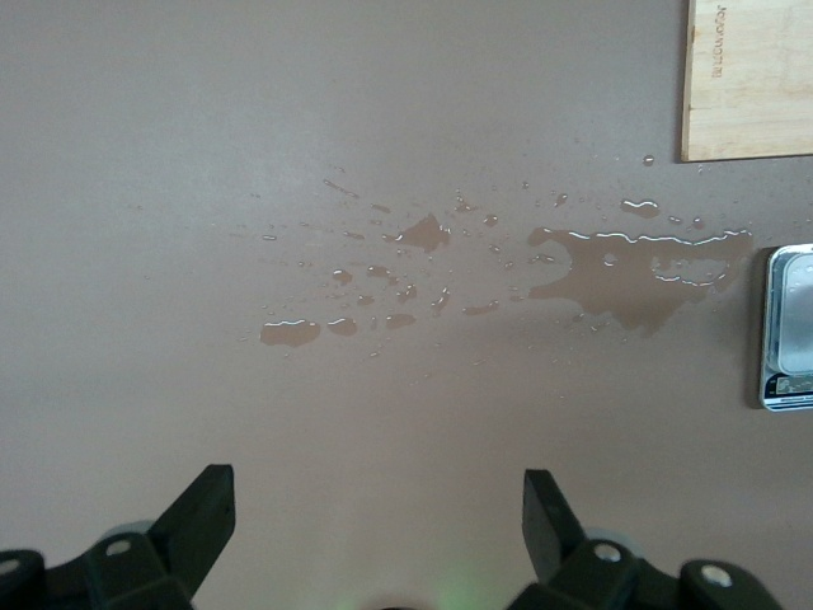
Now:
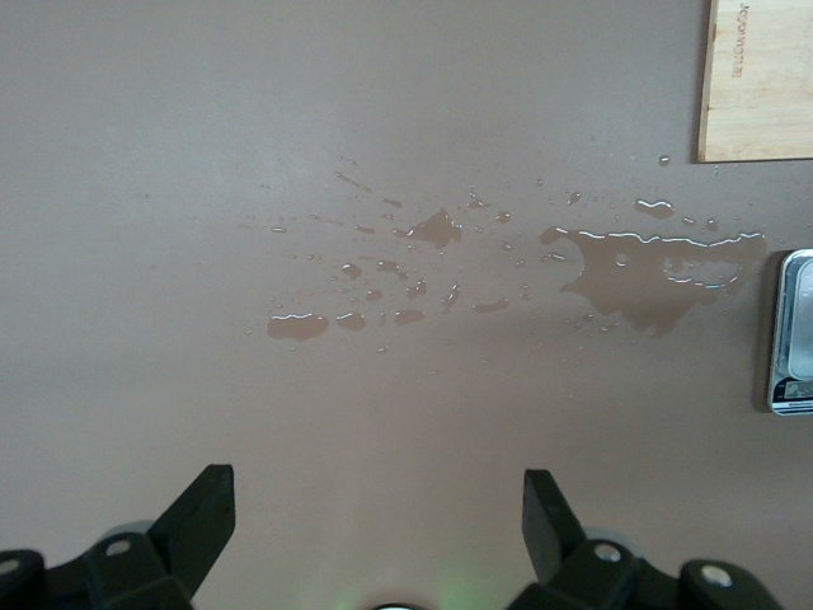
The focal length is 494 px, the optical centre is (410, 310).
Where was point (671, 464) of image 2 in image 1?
[666, 462]
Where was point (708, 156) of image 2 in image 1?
[691, 156]
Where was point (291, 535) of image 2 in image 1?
[289, 541]
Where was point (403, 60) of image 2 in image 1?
[387, 68]
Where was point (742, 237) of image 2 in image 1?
[728, 234]
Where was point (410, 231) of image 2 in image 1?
[400, 236]
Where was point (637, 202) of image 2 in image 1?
[623, 202]
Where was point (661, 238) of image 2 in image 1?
[648, 237]
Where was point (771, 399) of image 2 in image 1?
[763, 395]
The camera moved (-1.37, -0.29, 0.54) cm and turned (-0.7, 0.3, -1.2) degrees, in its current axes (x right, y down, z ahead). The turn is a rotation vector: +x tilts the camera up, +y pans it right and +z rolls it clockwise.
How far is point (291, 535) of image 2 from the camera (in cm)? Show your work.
Match in image 1: (289, 541)
Lens distortion: small
Corrected for the turn = (289, 541) rotated by (0.7, -0.3, 1.2) degrees = (282, 531)
Shift in x = 282 − 291 = -9 px, too small to triangulate
Depth ≈ 66.0 cm
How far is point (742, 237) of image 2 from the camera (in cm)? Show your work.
Match in image 1: (728, 234)
Lens distortion: small
Corrected for the turn = (728, 234) rotated by (0.7, -0.3, 1.2) degrees = (727, 235)
Shift in x = 727 − 742 = -15 px
Pixels from centre = 727 − 410 = 317 px
Depth = (focal length × move right − pixels from centre × move ahead) / shift = (494 × (-1.37) − 317 × 0.54) / (-15) = (-676.78 − 171.18) / (-15) = -847.96 / (-15) = 56.5 cm
